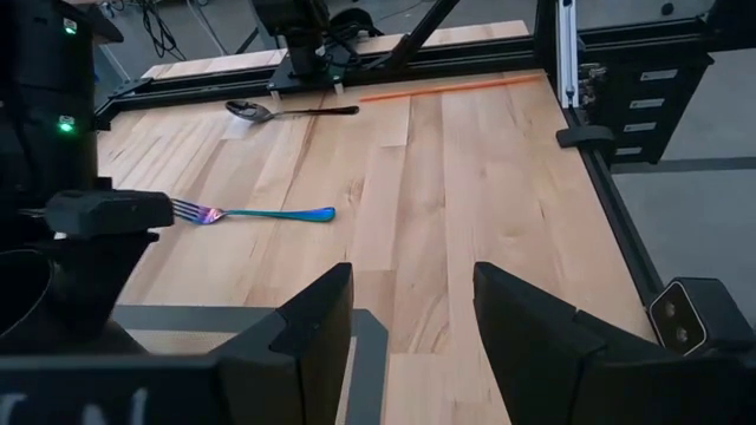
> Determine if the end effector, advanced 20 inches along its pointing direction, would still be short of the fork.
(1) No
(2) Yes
(1) No
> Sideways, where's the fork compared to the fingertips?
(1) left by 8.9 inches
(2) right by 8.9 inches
(1) left by 8.9 inches
